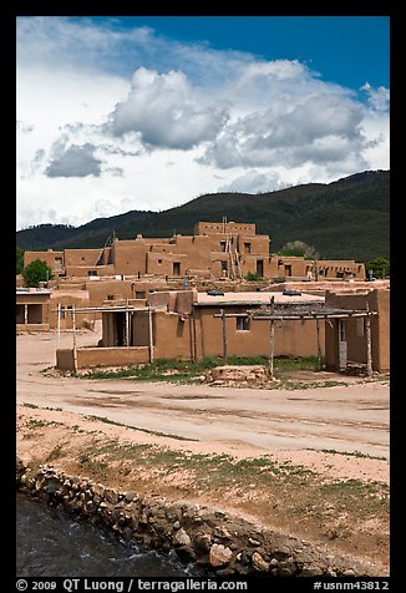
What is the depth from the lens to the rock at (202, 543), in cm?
888.3
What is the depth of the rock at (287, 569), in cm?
780.9
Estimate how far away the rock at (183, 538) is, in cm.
922.7
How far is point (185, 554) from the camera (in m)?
9.062
